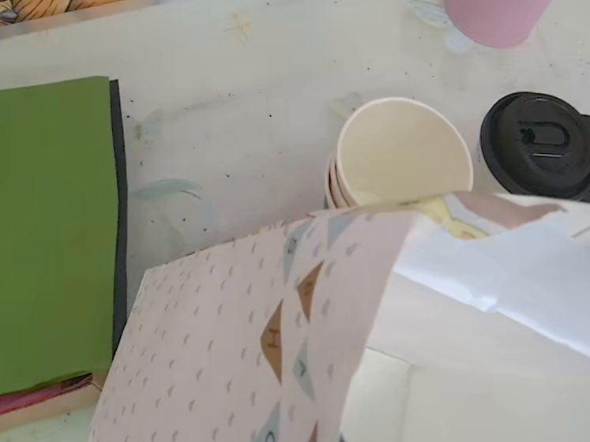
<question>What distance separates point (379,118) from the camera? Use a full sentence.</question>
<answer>The estimated depth of point (379,118) from the camera is 340 mm.</answer>
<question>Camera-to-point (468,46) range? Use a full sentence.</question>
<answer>Point (468,46) sits 562 mm from the camera.</answer>
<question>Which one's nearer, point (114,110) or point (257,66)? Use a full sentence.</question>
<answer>Measured from the camera, the closer of point (114,110) and point (257,66) is point (114,110).</answer>
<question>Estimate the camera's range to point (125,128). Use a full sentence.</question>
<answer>The distance between the lens and point (125,128) is 476 mm.</answer>
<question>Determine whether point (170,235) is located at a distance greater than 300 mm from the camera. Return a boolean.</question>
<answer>True</answer>
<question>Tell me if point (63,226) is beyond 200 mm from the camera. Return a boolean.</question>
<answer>True</answer>
